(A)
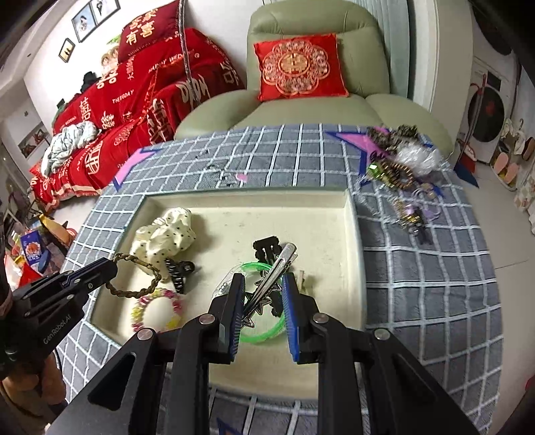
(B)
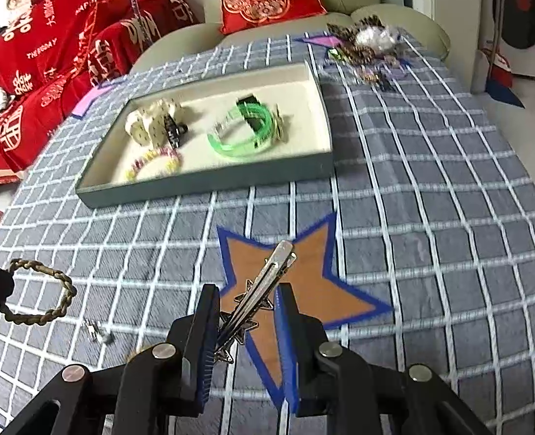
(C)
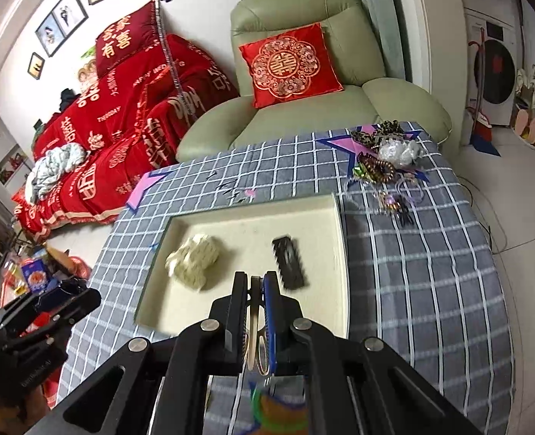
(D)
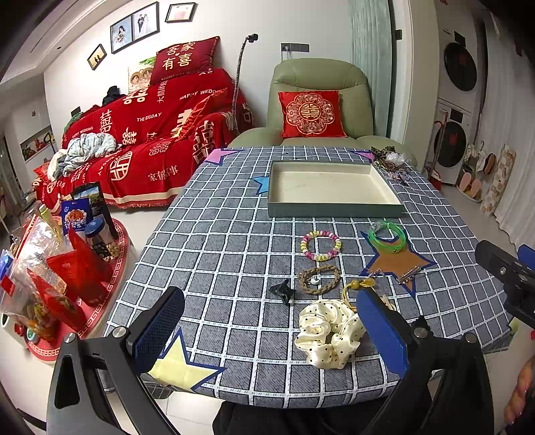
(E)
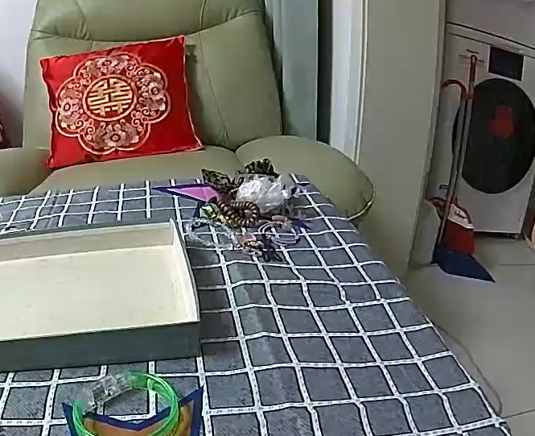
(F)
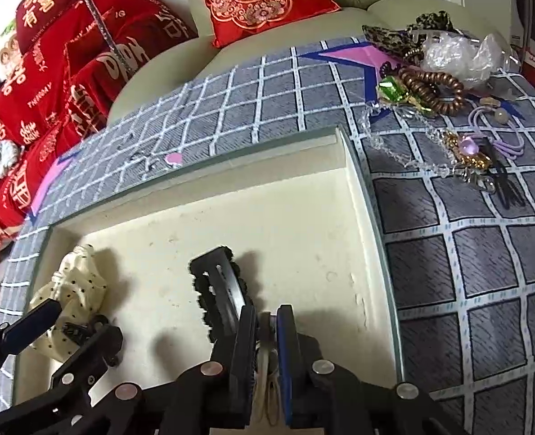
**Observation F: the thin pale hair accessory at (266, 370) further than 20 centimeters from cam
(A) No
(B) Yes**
(A) No

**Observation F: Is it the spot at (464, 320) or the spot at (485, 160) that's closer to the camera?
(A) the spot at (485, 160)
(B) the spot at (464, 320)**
(B) the spot at (464, 320)

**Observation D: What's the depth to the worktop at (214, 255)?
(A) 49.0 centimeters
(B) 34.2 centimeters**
(B) 34.2 centimeters

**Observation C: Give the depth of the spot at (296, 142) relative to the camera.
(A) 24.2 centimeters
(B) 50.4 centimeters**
(B) 50.4 centimeters

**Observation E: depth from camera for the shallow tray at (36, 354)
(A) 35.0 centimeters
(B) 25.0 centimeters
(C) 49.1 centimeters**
(A) 35.0 centimeters

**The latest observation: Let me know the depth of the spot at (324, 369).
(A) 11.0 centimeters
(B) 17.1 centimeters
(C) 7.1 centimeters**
(C) 7.1 centimeters

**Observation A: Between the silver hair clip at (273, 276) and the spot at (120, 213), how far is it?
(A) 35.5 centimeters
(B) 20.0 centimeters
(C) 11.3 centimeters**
(A) 35.5 centimeters

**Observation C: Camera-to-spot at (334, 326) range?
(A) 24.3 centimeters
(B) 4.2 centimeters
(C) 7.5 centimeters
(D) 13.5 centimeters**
(A) 24.3 centimeters

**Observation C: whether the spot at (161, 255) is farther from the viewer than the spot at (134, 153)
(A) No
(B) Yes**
(A) No

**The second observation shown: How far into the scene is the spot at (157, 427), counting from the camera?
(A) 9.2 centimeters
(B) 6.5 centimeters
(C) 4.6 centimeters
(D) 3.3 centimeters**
(C) 4.6 centimeters

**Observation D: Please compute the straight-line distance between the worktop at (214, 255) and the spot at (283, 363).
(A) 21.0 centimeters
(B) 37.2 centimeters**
(A) 21.0 centimeters

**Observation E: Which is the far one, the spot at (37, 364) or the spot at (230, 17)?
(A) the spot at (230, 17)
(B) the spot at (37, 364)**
(A) the spot at (230, 17)

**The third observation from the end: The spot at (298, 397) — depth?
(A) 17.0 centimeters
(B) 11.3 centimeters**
(A) 17.0 centimeters

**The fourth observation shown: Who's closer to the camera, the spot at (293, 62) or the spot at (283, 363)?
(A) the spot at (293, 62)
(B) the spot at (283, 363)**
(B) the spot at (283, 363)

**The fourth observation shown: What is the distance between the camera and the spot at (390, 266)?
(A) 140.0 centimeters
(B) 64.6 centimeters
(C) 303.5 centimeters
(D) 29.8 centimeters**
(D) 29.8 centimeters

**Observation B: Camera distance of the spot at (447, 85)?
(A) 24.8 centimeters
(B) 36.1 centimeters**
(B) 36.1 centimeters

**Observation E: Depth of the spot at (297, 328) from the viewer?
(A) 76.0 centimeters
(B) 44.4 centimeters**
(B) 44.4 centimeters

